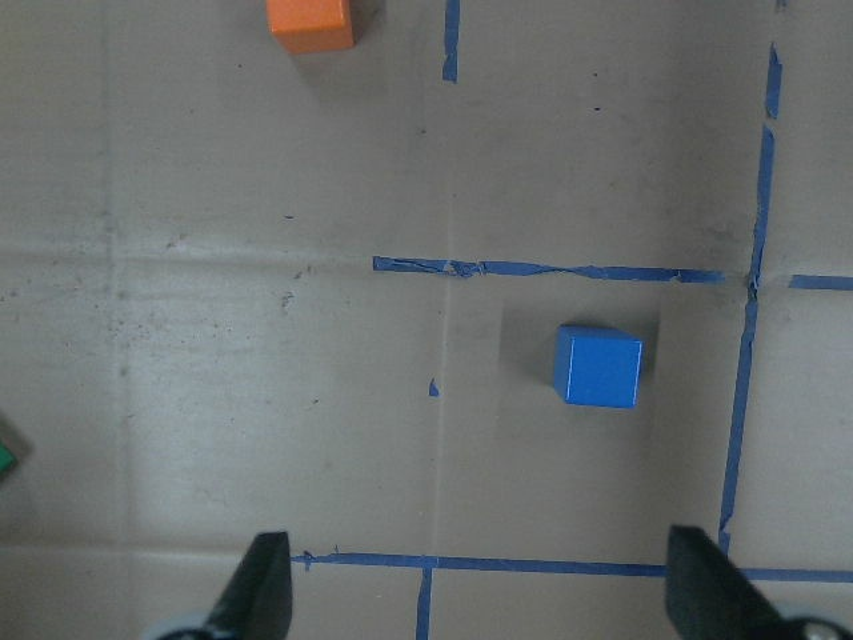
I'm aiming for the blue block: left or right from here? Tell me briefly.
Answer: Relative to the gripper, the blue block is on the right.
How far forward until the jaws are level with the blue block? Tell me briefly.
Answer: Looking down the gripper's axis, the fingertips are behind the blue block by 0.270 m.
